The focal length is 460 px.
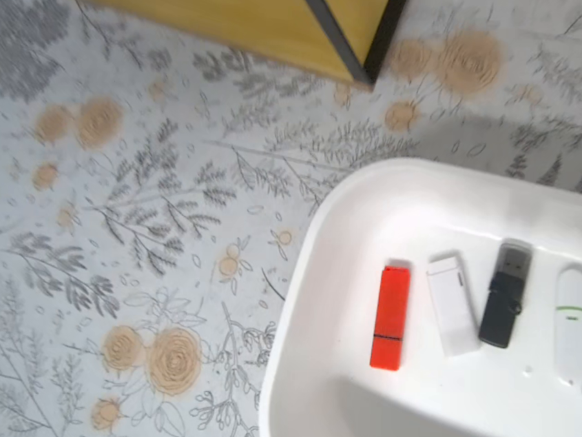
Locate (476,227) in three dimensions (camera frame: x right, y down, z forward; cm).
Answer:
(11.2, 0.5, 26.2)

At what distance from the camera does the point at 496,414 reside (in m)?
0.240

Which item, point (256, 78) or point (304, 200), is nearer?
point (304, 200)

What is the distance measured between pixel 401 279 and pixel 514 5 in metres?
0.187

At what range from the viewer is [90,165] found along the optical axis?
399 mm

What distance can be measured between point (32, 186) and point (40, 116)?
53 mm

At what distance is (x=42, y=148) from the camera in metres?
0.421

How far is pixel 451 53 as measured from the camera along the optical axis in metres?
0.294

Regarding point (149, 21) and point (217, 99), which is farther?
point (149, 21)

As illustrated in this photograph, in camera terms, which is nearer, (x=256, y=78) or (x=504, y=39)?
(x=504, y=39)

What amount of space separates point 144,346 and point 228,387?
6.7cm

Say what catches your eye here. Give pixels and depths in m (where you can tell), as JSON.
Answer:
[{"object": "storage box", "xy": [503, 418], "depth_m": 0.238}, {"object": "green band", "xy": [574, 309]}]

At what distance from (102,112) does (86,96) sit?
0.022m

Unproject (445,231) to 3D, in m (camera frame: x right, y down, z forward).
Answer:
(0.096, 0.007, 0.272)

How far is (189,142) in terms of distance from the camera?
36.8cm

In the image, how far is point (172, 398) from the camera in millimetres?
331

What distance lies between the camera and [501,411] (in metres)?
0.239

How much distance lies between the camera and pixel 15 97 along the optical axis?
1.457 ft
